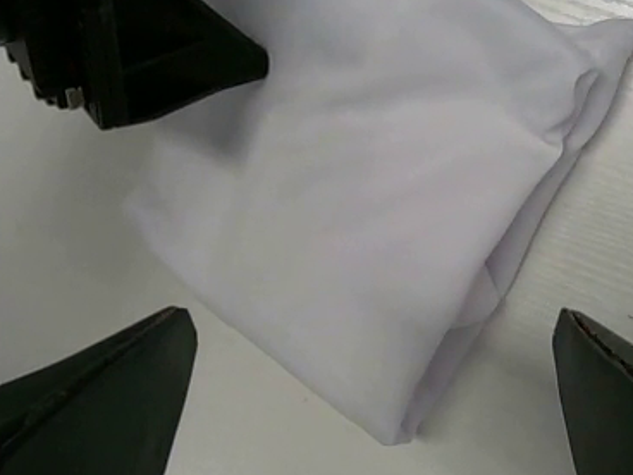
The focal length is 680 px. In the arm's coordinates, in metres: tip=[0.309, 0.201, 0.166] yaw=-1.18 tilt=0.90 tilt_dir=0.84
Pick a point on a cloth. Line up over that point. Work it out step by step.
Cloth: pixel (350, 203)
Spot straight below the gripper: (561, 258)
Offset right in the picture ≈ -0.078 m
Offset up in the picture ≈ 0.023 m
Picture right, in the arm's axes = (cos(yaw), sin(yaw)) = (cos(-1.18), sin(-1.18)) = (0.381, -0.925)
Picture up, in the arm's axes = (-sin(yaw), cos(yaw)) = (0.925, 0.381)
Move = offset right * picture right + offset up * picture up = -0.078 * (0.381, -0.925) + 0.023 * (0.925, 0.381) = (-0.008, 0.081) m
Goal = tip + move = (0.309, 0.201) + (-0.008, 0.081) = (0.301, 0.282) m
Distance to move = sqrt((-0.008)^2 + 0.081^2) = 0.081 m
Already lined up (within 0.02 m)? 0.081 >= 0.02, so no
